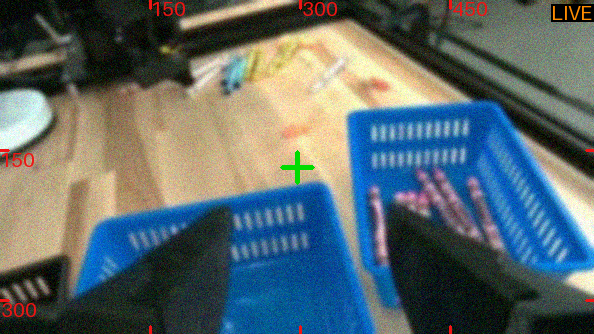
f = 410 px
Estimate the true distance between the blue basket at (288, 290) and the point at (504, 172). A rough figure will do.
17 cm.
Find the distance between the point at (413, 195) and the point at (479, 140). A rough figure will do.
7 cm.
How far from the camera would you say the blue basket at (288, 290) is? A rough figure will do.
27 cm.
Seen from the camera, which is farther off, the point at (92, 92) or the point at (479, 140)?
The point at (92, 92).
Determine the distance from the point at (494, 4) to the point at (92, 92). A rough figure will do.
285 cm.
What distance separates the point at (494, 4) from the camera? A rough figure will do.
269 cm.
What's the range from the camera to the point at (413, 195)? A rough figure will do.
32 cm.
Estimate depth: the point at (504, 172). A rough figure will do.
29 cm.
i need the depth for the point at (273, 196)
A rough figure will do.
26 cm.
